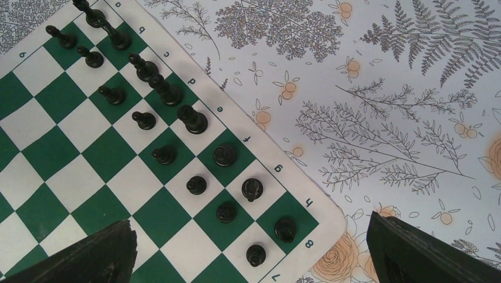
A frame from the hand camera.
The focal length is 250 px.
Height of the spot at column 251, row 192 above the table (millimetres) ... 17
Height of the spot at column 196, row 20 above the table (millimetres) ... 0
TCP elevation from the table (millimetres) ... 120
